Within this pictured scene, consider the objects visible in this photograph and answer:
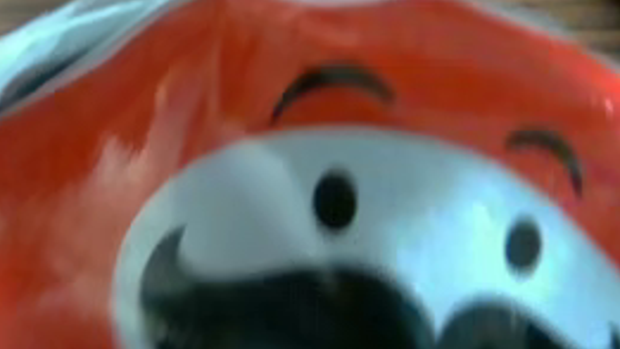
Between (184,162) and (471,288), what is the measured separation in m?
0.026

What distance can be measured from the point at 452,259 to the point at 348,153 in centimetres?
1.2

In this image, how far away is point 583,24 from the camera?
0.196m

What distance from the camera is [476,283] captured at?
0.067 meters

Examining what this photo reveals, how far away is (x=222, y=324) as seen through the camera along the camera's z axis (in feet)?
0.207

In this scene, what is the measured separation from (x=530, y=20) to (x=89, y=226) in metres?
0.153

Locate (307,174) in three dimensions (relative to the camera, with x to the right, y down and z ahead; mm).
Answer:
(0, 0, 67)

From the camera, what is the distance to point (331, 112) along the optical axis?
0.068 m

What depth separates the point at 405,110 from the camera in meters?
0.069

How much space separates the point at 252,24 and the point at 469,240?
1.02 inches

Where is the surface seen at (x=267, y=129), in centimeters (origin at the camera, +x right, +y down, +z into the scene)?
(-0.4, -0.4, 6.7)

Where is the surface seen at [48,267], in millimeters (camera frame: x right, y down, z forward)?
(-21, 8, 62)

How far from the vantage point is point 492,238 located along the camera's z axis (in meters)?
0.068

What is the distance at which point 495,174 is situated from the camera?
69 mm

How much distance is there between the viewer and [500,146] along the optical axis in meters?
0.070

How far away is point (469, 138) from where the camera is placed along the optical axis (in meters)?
0.070
